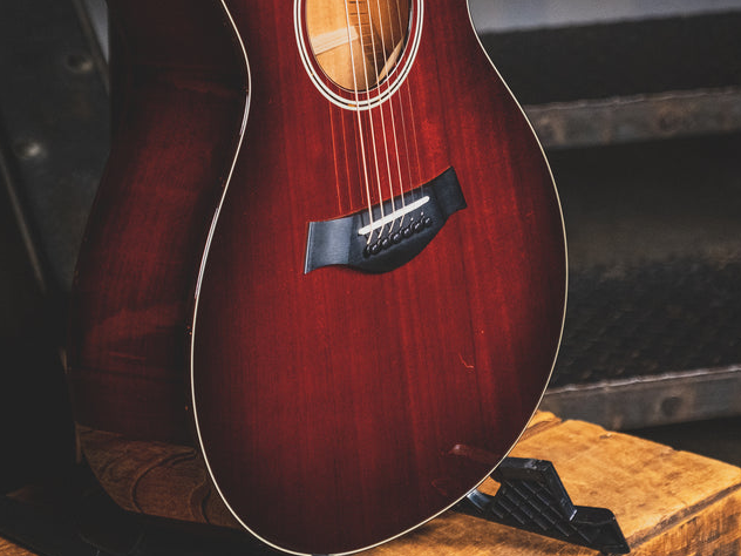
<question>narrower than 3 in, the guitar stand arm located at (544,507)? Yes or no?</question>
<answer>yes</answer>
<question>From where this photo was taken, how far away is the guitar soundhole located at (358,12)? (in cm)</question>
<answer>118.6 cm</answer>
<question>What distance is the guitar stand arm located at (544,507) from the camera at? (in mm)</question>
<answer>1236 mm</answer>
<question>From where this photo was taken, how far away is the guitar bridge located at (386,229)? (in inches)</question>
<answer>45.6 in</answer>
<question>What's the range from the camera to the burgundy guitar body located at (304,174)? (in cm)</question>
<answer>112.5 cm</answer>
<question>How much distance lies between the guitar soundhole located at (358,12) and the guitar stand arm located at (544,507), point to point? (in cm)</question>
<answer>34.4 cm</answer>
